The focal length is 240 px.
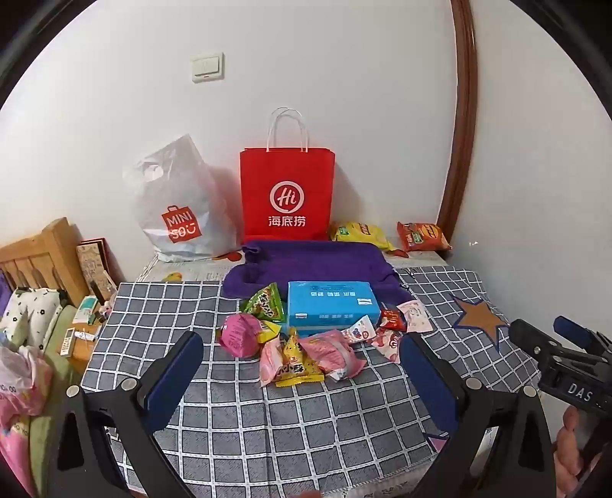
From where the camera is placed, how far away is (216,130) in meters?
0.528

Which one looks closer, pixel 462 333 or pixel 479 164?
pixel 462 333

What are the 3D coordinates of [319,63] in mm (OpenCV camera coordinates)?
(48, -540, 455)

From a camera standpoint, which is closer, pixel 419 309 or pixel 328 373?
pixel 328 373

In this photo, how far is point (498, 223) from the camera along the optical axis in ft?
1.669

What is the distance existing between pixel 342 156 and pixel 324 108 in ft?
0.498

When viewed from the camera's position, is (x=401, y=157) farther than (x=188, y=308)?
Yes

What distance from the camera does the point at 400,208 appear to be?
0.729 meters

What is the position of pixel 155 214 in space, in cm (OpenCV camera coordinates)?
(-36.5, -12.6, 49.4)

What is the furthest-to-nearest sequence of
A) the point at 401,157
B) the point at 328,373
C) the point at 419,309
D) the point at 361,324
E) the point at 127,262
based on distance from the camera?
the point at 127,262 > the point at 401,157 > the point at 419,309 > the point at 361,324 > the point at 328,373

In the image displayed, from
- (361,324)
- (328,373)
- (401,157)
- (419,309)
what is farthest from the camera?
(401,157)

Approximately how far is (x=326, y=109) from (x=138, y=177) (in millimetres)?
511

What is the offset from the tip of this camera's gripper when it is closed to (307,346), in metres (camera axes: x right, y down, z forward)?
(0.008, 0.074, 0.174)

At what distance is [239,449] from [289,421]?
7.7 centimetres

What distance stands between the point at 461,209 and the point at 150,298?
3.141 feet

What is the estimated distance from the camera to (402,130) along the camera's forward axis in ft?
1.907

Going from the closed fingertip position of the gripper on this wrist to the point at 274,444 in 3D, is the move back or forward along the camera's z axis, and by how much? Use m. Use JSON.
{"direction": "forward", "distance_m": 0.096}

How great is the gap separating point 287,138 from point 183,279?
0.452 meters

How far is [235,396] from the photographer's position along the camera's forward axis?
0.278 meters

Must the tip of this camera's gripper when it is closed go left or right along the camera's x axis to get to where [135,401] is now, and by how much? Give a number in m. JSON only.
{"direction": "left", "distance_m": 0.055}

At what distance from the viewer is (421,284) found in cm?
52.2

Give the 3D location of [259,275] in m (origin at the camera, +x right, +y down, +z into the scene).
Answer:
(-0.096, 0.023, 0.526)

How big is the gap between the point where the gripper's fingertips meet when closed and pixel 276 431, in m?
0.211

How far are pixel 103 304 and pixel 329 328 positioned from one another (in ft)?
2.663

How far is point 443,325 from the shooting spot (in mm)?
404

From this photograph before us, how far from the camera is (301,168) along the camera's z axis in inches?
20.66

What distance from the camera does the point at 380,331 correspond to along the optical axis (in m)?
0.382
